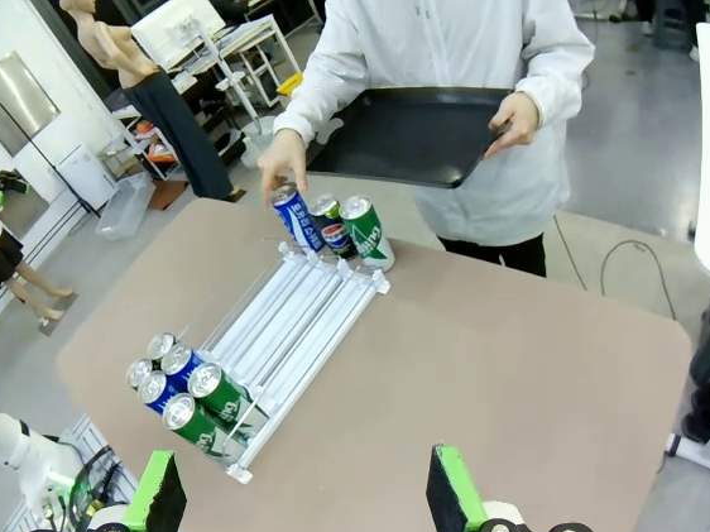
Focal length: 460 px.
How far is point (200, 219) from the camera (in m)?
1.131
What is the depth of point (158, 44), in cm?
218.8
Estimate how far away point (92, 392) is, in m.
0.902
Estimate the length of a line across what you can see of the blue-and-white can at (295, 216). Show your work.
Real size ≈ 13.4 cm
Opposite edges: (280, 188), (314, 251)
Size in pixels = √((314 - 280)² + (251 - 188)²) = 72 px
